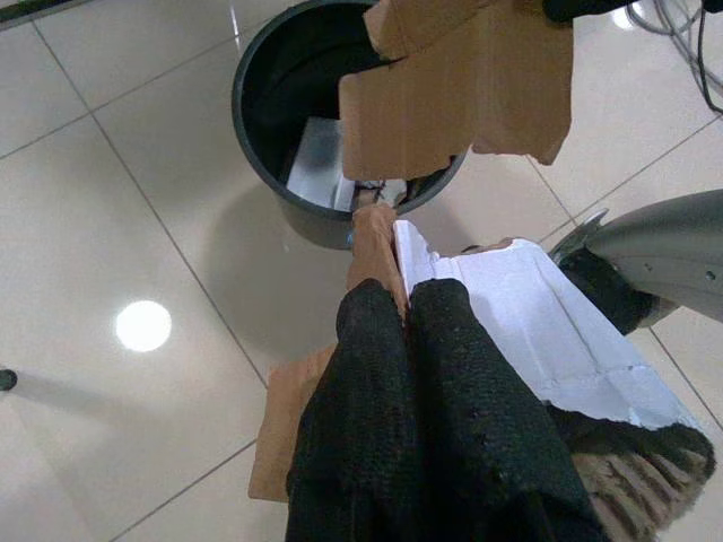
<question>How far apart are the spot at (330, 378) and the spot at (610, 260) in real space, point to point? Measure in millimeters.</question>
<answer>369 millimeters</answer>
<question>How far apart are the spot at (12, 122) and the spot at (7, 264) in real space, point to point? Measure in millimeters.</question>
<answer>222 millimeters</answer>
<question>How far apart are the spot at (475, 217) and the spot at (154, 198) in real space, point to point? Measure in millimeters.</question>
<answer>512 millimeters</answer>
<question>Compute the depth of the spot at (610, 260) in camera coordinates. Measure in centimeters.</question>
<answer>37 centimeters</answer>
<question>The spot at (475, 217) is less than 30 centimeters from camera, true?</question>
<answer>no</answer>
